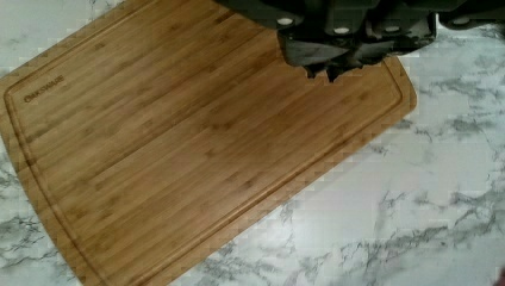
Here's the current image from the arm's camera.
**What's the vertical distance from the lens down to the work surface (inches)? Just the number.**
16.1

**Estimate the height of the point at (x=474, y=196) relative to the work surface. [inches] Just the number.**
0.0

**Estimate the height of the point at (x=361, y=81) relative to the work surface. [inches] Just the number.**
0.6

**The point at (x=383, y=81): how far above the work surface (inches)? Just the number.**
0.6

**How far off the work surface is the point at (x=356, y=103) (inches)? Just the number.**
0.6

